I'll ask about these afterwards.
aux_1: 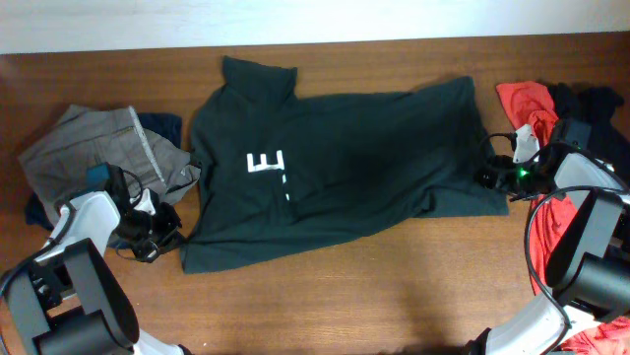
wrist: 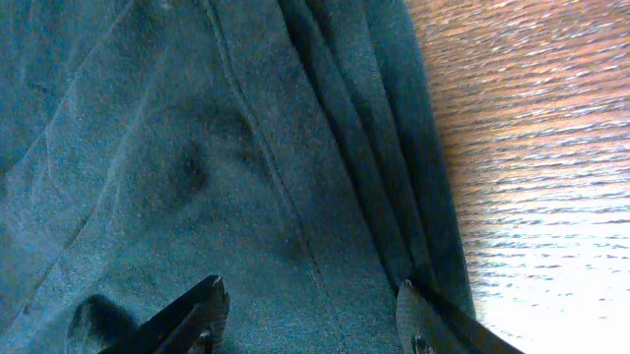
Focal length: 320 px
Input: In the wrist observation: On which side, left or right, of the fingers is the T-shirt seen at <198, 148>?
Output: Left.
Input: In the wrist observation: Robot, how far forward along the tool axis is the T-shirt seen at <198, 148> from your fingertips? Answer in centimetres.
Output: 3.7 centimeters.
